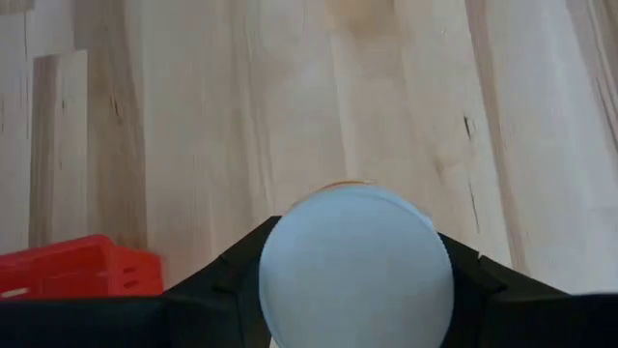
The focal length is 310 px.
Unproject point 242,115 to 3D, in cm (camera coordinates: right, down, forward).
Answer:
(-4.8, -3.9, 20.8)

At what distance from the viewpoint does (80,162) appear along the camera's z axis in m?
0.219

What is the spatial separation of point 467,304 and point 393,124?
0.144 metres

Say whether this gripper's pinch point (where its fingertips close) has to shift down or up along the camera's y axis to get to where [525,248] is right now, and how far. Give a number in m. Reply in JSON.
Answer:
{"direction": "down", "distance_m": 0.024}

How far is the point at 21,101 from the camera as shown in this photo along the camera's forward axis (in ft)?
0.757

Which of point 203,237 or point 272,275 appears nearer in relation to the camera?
point 272,275

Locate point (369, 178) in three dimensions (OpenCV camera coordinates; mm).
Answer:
(33, 2, 193)

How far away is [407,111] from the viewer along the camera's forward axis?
195 mm

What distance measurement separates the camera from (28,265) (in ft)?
0.542

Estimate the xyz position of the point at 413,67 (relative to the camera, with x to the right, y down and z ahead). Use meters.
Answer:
(0.063, -0.068, 0.198)

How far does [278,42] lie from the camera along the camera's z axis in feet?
0.694

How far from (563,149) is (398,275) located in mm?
173

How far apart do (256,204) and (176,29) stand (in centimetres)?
13.9

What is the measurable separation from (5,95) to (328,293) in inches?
11.78

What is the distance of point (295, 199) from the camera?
0.644ft

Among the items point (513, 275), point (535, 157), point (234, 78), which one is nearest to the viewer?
point (513, 275)

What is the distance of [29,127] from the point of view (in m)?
0.227

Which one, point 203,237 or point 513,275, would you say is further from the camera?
point 203,237

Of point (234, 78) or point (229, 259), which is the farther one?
point (234, 78)

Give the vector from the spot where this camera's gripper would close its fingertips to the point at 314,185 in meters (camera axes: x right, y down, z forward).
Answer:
(-0.011, -0.012, 0.087)

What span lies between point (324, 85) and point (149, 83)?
12.5 cm

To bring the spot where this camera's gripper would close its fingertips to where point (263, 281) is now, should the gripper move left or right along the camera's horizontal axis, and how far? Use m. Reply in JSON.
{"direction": "left", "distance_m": 0.022}

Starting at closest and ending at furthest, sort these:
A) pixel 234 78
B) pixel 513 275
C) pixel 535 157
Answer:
pixel 513 275 < pixel 535 157 < pixel 234 78

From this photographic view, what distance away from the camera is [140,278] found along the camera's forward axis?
0.172 metres

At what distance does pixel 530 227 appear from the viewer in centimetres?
17.8

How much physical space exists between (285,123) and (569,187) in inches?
6.76

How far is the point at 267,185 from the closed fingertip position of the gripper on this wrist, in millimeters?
100
